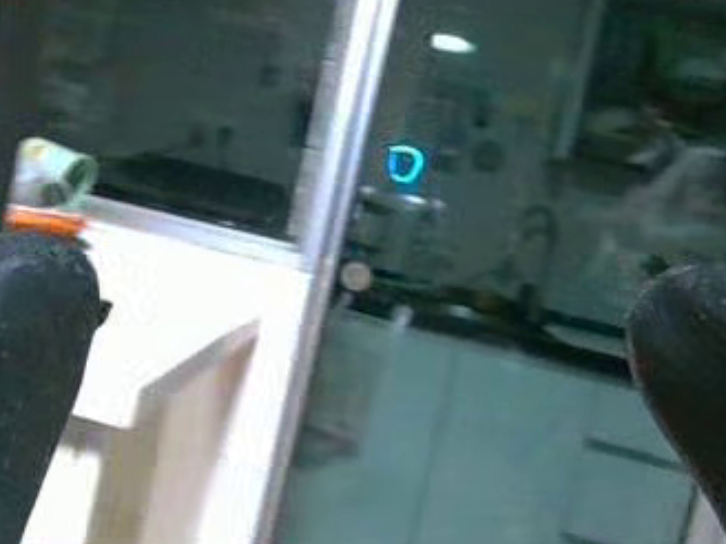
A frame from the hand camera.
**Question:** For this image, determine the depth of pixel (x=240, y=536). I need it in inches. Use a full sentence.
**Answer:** In this image, the depth of pixel (x=240, y=536) is roughly 47 inches.

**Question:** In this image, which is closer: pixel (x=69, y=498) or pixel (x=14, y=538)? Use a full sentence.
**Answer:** Out of pixel (x=69, y=498) and pixel (x=14, y=538), closest to the camera is pixel (x=14, y=538).

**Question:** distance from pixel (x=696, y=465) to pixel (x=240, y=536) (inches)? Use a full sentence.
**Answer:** Pixel (x=696, y=465) and pixel (x=240, y=536) are 45 inches apart.

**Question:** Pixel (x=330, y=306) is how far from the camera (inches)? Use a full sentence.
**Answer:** The picture puts pixel (x=330, y=306) at a depth of 51 inches.

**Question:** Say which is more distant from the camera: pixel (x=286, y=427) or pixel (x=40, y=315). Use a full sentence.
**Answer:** Given pixel (x=286, y=427) and pixel (x=40, y=315), the farther one from the lens is pixel (x=286, y=427).

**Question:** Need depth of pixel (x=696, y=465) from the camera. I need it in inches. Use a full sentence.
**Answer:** Looking through the camera, pixel (x=696, y=465) is about 4 inches away.

